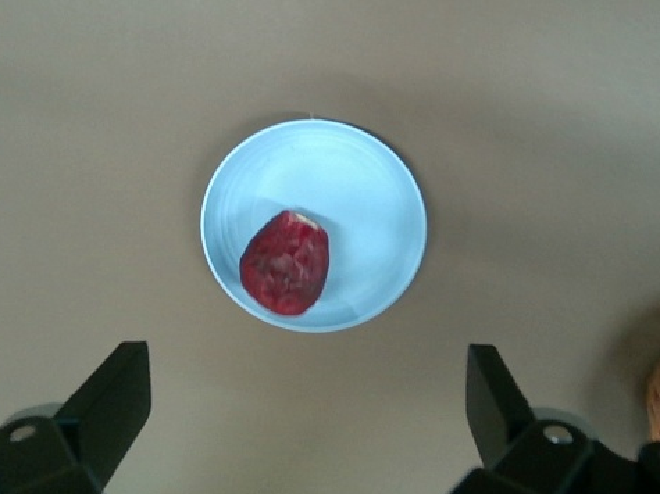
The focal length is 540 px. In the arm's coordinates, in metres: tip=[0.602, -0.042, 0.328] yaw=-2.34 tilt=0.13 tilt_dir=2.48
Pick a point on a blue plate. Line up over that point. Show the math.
Blue plate: pixel (324, 169)
Going straight down, the gripper lands at: (324, 163)
Error right in the picture ≈ 0.000 m
Error up in the picture ≈ -0.006 m
Picture right, in the arm's axes = (cos(yaw), sin(yaw)) = (cos(-2.34), sin(-2.34)) = (-0.696, -0.718)
Picture up, in the arm's axes = (-sin(yaw), cos(yaw)) = (0.718, -0.696)
Move = error right × picture right + error up × picture up = 0.000 × (-0.696, -0.718) + (-0.006) × (0.718, -0.696) = (-0.004, 0.004) m
Goal = tip + move = (0.602, -0.042) + (-0.004, 0.004) = (0.598, -0.038) m
Distance to move = √((-0.004)² + 0.004²) = 0.006 m
Lined up before moving (within 0.02 m)? 0.006 < 0.02, so yes
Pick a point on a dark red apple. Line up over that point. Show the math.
Dark red apple: pixel (284, 264)
Going straight down, the gripper lands at: (324, 163)
Error right in the picture ≈ -0.034 m
Error up in the picture ≈ -0.072 m
Picture right, in the arm's axes = (cos(yaw), sin(yaw)) = (cos(-2.34), sin(-2.34)) = (-0.696, -0.718)
Picture up, in the arm's axes = (-sin(yaw), cos(yaw)) = (0.718, -0.696)
Move = error right × picture right + error up × picture up = -0.034 × (-0.696, -0.718) + (-0.072) × (0.718, -0.696) = (-0.028, 0.075) m
Goal = tip + move = (0.602, -0.042) + (-0.028, 0.075) = (0.574, 0.033) m
Distance to move = √((-0.028)² + 0.075²) = 0.080 m
Lined up before moving (within 0.02 m)? 0.080 ≥ 0.02, so no
